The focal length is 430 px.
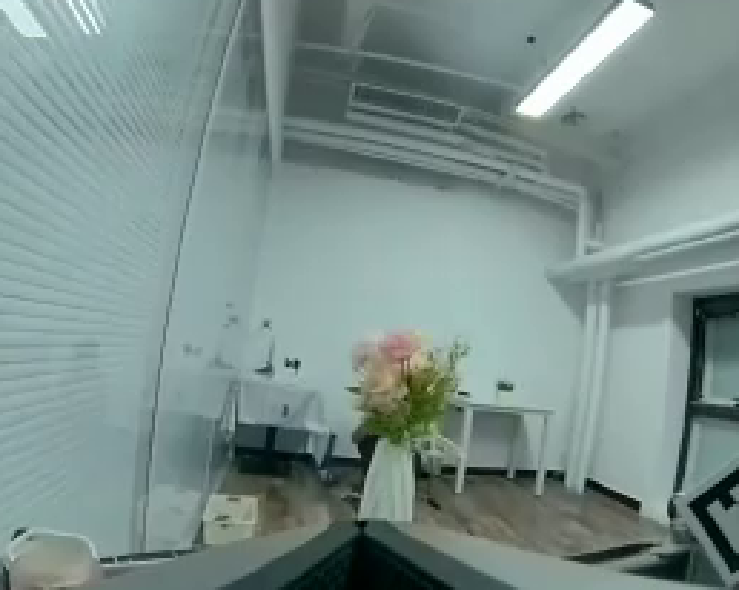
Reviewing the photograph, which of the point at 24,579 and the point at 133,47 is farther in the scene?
the point at 133,47

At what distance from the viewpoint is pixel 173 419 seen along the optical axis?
1.328 m

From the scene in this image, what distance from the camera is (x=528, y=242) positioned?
3.838m

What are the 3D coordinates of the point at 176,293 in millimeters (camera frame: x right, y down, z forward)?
(-564, -8, 1197)

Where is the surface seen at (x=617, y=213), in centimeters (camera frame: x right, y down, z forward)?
(222.7, -75.1, 358.6)

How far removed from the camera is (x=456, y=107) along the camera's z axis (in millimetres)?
3321

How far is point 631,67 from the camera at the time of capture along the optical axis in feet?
9.119

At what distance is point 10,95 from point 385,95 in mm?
3323

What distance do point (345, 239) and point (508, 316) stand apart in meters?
1.578

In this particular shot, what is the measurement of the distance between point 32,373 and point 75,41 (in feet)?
1.600

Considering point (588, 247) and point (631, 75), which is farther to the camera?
point (588, 247)

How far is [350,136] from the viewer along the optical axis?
341.2 cm

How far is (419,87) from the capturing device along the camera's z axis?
3431mm

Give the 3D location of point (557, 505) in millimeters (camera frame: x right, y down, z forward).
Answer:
(1495, 1656, 3053)

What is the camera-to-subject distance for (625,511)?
115.48 inches

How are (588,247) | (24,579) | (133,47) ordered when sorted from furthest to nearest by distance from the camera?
(588,247), (133,47), (24,579)

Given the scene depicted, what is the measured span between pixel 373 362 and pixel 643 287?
3.679 meters

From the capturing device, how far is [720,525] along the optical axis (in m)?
0.197

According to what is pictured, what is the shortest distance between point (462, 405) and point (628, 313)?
1.701 metres

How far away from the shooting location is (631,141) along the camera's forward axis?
3477mm

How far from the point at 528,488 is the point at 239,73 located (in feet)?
12.036

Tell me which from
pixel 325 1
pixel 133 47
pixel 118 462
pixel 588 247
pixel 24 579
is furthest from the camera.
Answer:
pixel 588 247

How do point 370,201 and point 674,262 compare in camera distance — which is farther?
point 370,201
